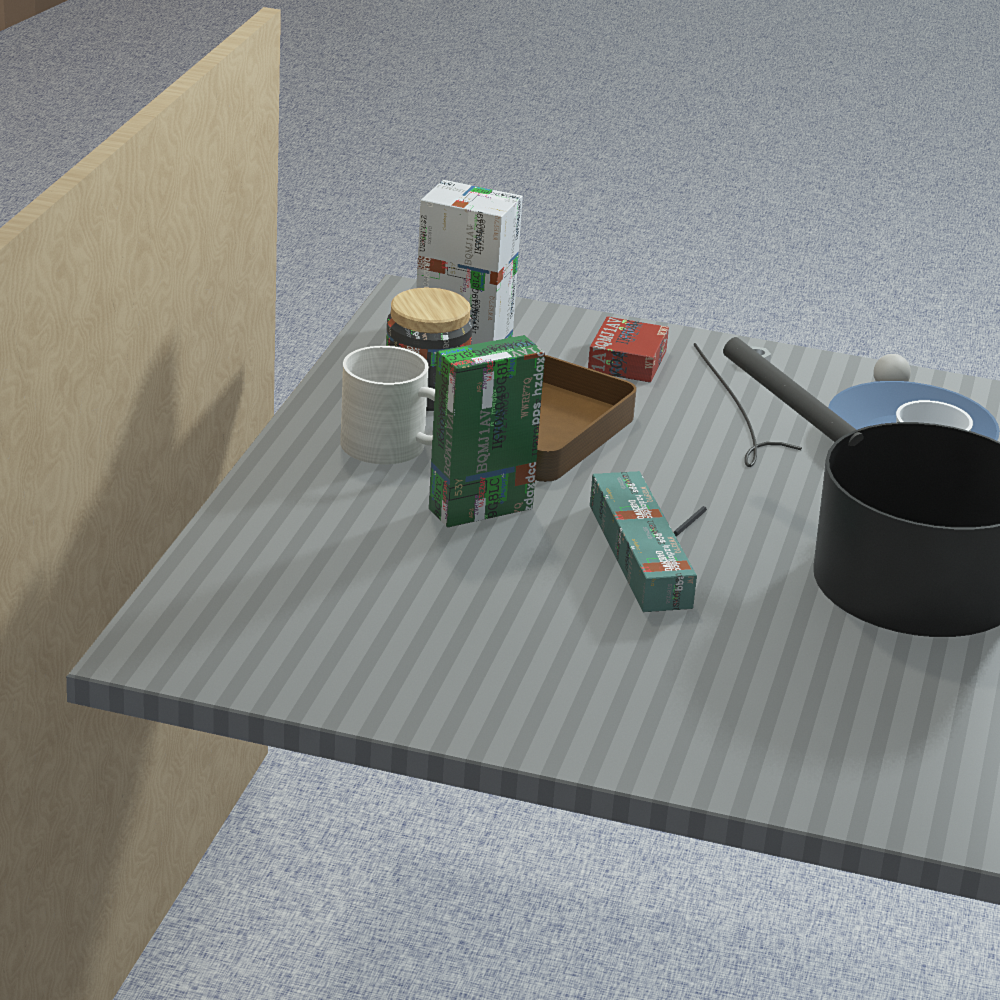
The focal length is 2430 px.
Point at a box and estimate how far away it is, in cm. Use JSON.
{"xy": [485, 430], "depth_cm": 227.1}
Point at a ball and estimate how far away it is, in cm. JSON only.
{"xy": [892, 368], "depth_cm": 258.9}
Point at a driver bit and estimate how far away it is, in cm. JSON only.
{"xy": [690, 521], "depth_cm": 233.4}
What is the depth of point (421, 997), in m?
2.80
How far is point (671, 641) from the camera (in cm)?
215.7
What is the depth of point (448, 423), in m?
2.26
